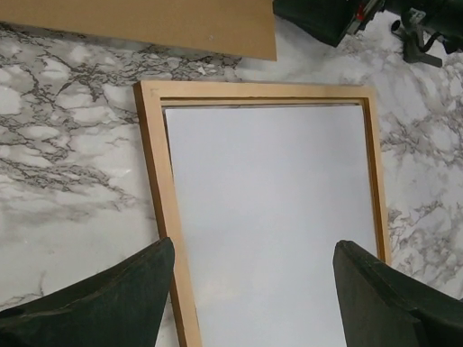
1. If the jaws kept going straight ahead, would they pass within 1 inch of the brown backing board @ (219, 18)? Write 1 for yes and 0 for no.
0
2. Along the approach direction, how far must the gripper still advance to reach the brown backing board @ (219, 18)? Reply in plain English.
Ignoring sideways offset, the brown backing board @ (219, 18) is ahead of the fingertips along the tool axis by 11.8 inches.
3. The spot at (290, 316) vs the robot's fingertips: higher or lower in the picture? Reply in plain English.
In the picture, the spot at (290, 316) appears lower than the robot's fingertips.
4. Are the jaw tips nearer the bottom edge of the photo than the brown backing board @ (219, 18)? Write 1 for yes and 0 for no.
1.
